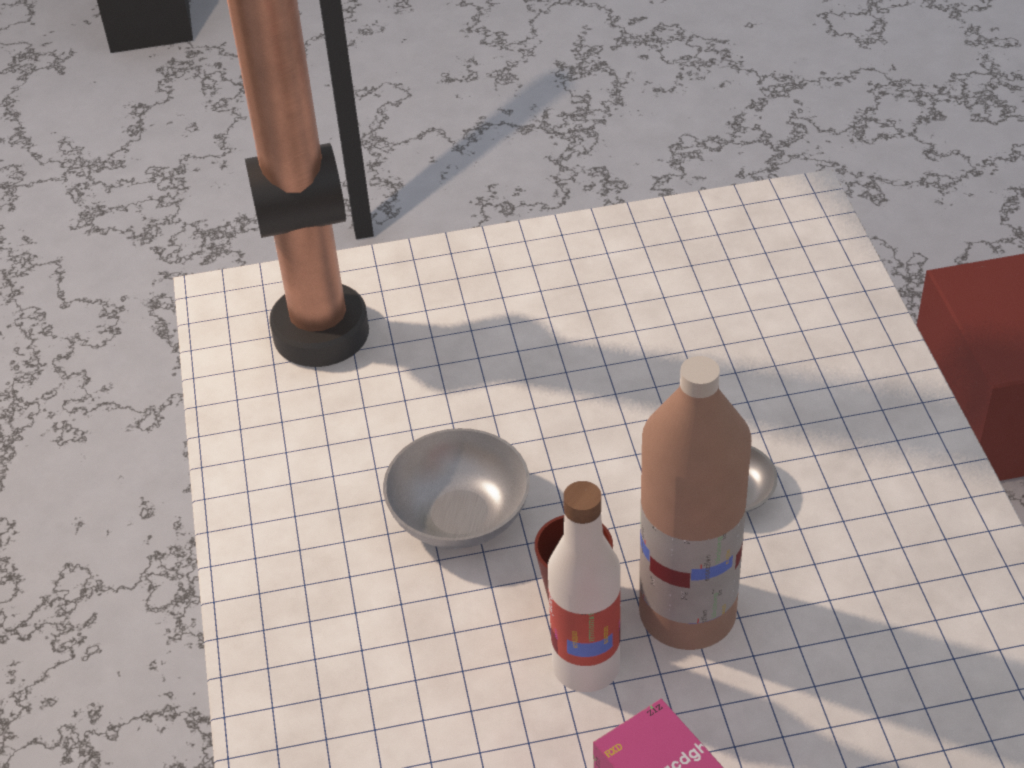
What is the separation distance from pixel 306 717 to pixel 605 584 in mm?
300

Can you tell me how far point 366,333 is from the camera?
1.754 m

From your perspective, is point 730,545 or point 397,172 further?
point 397,172

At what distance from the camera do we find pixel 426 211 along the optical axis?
3.276 meters

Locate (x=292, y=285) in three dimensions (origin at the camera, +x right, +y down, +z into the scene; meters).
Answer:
(-0.223, -0.100, 1.685)

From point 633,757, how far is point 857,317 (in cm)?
70.5

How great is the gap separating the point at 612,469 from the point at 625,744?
450 mm

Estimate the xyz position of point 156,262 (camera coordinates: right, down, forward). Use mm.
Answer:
(-687, -235, 3207)

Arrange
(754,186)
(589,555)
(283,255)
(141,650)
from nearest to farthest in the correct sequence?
(589,555) < (283,255) < (754,186) < (141,650)

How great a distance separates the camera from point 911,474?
1601 mm

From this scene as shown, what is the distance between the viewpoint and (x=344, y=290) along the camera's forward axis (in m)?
1.767

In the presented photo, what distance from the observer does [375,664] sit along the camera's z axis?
147.7cm

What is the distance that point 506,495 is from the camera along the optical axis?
5.214 ft

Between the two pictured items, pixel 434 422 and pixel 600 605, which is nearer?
pixel 600 605

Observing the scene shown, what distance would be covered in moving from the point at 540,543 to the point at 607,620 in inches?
4.69

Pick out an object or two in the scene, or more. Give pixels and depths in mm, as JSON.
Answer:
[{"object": "bottle", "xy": [584, 595], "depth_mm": 1346}]

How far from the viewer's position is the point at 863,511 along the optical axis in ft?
5.157

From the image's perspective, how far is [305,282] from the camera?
1676 millimetres
